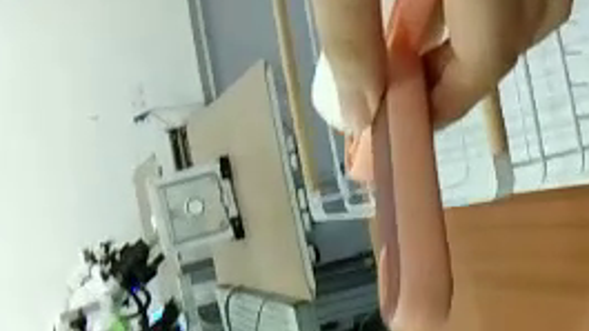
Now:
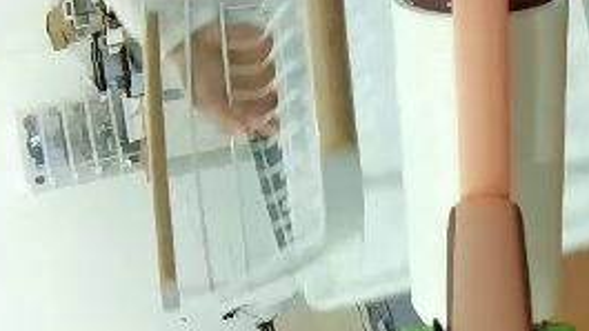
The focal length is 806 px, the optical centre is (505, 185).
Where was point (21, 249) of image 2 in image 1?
out of view
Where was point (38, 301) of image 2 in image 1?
out of view
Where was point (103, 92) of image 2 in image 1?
out of view
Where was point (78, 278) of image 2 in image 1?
out of view
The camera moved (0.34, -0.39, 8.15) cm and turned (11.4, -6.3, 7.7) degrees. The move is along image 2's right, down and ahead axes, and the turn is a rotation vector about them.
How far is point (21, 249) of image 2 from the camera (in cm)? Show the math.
Same point in image 1: out of view, so can't triangulate
Depth by eye ~ 463.3 cm
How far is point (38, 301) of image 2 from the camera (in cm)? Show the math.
Same point in image 1: out of view, so can't triangulate
Depth by eye ~ 459.5 cm
